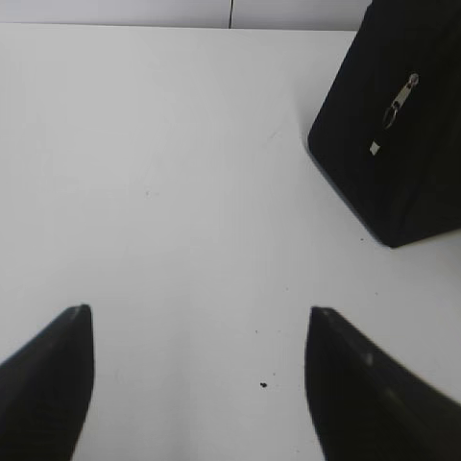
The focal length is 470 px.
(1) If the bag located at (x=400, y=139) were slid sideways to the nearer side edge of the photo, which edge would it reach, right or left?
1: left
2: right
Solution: 2
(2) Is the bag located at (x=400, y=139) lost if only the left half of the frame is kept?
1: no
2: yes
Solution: 2
